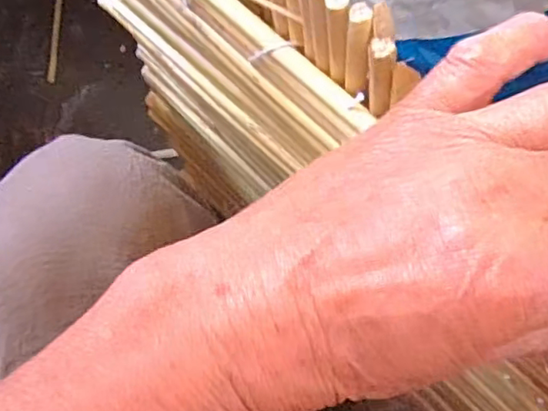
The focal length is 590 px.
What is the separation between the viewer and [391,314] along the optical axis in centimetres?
14.7

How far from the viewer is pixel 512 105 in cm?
16.2

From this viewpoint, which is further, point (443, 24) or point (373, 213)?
point (443, 24)

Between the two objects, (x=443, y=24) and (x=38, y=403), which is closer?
(x=38, y=403)

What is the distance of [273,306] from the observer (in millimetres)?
151

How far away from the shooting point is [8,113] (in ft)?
2.15

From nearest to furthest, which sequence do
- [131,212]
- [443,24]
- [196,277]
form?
[196,277] → [131,212] → [443,24]

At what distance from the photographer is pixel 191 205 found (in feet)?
0.93

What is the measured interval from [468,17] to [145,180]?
14.13 inches

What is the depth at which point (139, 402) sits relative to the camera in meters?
0.15

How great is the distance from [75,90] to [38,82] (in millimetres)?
42

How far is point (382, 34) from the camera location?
7.79 inches

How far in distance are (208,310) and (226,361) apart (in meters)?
0.01

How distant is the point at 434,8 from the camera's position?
1.620 feet

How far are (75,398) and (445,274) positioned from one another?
0.324 feet

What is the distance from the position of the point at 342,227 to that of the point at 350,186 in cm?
1.4

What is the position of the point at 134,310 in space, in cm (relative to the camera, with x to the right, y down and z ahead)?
(-3.8, 2.9, 15.8)

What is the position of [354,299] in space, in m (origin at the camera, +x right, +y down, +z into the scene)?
(0.020, 0.023, 0.148)

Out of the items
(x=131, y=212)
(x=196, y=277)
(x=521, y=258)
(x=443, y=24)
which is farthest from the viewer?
(x=443, y=24)

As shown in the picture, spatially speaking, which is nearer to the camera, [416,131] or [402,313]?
[402,313]

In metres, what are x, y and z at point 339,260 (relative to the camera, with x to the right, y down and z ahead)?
(0.016, 0.014, 0.152)

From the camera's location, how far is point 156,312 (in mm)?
157
